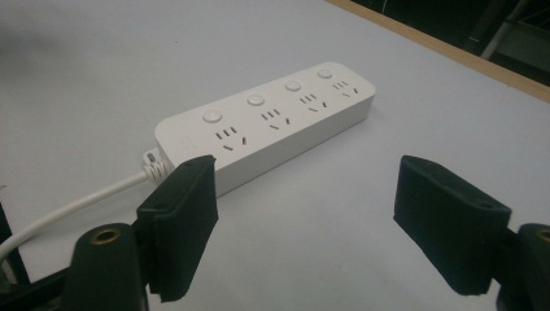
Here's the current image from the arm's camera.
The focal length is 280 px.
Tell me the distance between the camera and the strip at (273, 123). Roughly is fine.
23 centimetres
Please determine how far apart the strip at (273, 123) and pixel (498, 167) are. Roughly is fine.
22 centimetres
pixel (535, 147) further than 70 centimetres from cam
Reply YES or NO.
NO
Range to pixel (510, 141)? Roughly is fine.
29 centimetres
